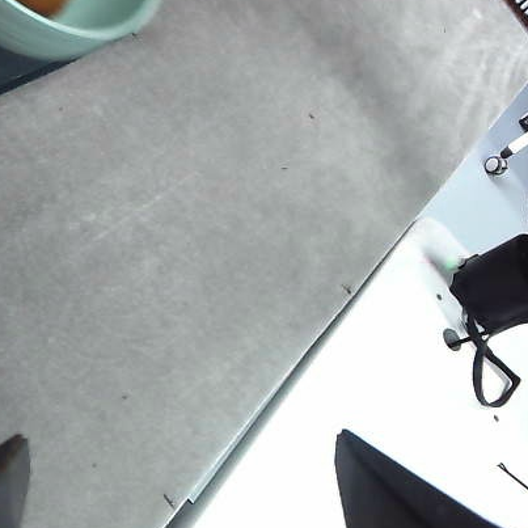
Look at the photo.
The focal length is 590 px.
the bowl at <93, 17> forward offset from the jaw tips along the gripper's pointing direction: 345 mm.
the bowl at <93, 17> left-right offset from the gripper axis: 63 mm to the left.
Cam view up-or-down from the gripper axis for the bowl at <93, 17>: Up.
